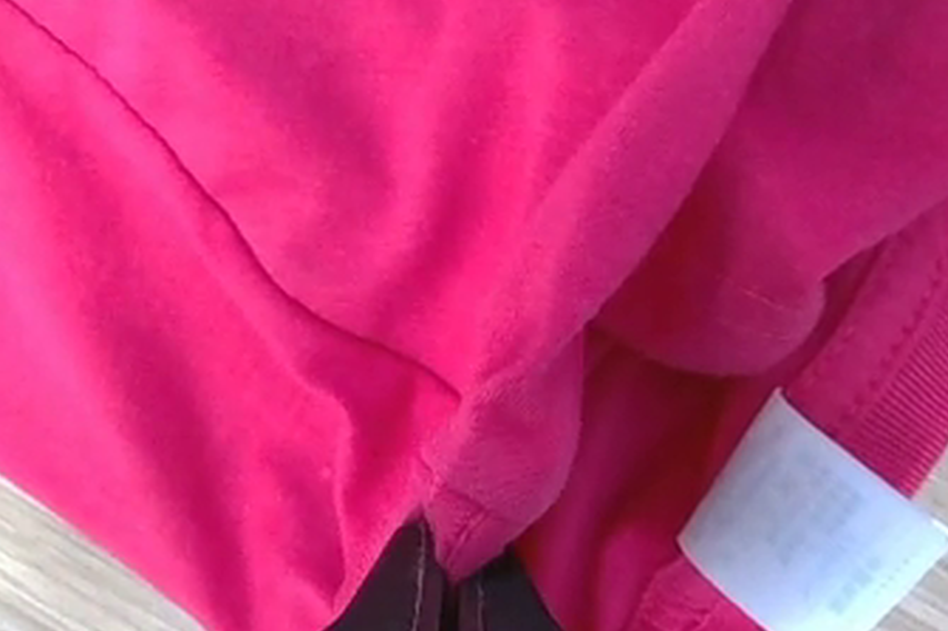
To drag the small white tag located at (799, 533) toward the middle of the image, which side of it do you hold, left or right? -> left
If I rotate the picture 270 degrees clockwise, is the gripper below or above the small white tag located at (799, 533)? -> below
